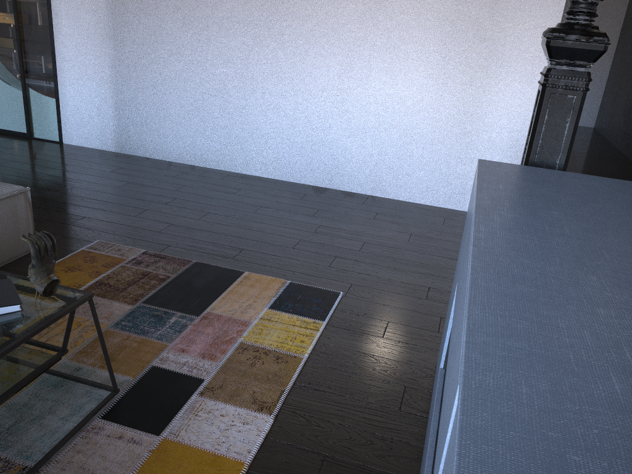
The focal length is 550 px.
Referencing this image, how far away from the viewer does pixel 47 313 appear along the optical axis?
155 cm

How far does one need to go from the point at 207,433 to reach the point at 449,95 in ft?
9.91

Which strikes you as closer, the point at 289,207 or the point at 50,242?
the point at 50,242

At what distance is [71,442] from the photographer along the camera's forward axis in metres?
1.64

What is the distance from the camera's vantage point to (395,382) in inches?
81.7

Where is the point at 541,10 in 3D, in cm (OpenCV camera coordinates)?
(147, -150, 357)

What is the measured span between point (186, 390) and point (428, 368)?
94 cm

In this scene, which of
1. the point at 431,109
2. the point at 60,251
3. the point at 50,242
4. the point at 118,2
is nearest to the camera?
the point at 50,242

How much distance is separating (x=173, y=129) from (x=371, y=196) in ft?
5.79

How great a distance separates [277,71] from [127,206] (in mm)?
1550

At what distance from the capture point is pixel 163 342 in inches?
85.2

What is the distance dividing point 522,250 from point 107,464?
1.28 metres

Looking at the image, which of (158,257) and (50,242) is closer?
(50,242)

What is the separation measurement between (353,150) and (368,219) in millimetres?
719

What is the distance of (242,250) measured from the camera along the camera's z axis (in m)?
3.09

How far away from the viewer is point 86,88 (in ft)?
15.5

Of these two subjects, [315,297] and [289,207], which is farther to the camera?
[289,207]

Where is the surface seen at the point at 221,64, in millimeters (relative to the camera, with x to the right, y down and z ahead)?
(-745, -1384, 4304)

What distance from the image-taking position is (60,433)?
5.48 ft

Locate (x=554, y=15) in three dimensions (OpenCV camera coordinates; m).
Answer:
(1.55, -1.46, 3.56)

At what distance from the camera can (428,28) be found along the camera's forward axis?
3.80m

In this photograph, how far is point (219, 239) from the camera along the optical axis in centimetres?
321

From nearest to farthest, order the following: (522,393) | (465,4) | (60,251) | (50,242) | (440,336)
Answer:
(522,393) → (50,242) → (440,336) → (60,251) → (465,4)
